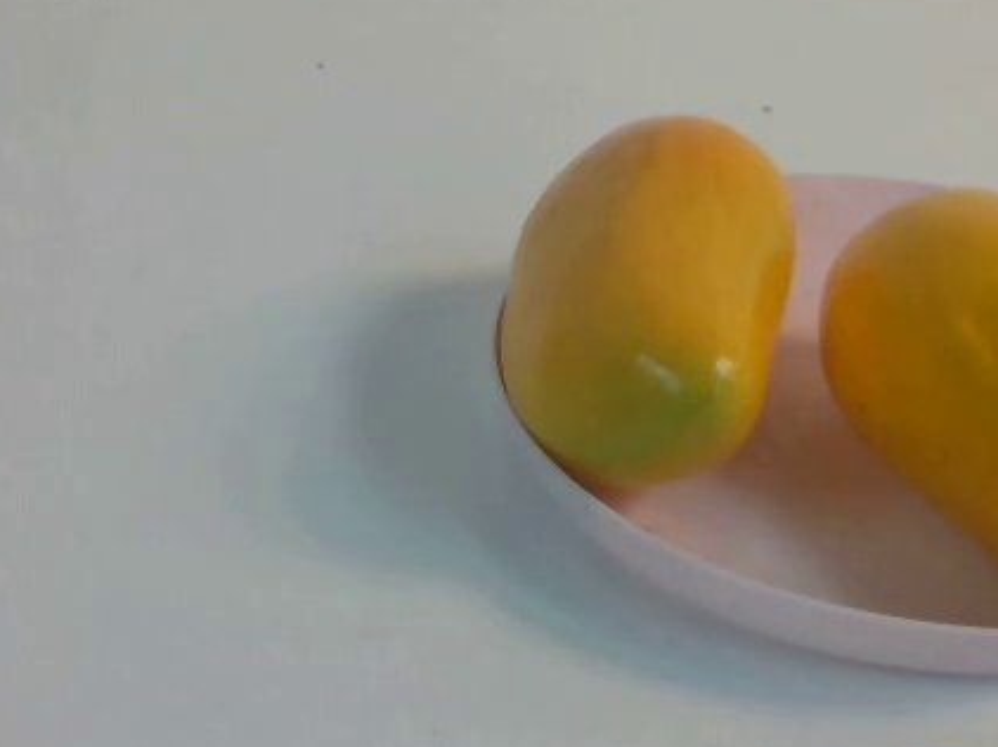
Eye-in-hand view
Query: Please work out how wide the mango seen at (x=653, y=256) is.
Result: The mango seen at (x=653, y=256) is roughly 0.058 m across.
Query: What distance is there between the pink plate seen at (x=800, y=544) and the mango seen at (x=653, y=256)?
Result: Between the pink plate seen at (x=800, y=544) and the mango seen at (x=653, y=256), the distance is 0.075 m.
